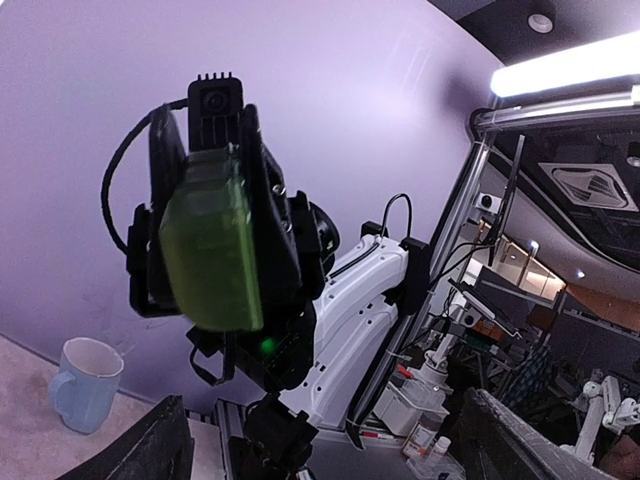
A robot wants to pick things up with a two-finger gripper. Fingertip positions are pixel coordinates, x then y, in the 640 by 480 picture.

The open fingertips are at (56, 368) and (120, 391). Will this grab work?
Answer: Yes

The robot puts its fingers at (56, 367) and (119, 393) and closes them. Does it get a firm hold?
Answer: Yes

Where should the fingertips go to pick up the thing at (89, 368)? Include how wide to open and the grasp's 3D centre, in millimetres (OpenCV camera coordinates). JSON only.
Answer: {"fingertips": [[55, 368], [121, 389]], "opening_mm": 90, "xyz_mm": [-289, 172, 350]}

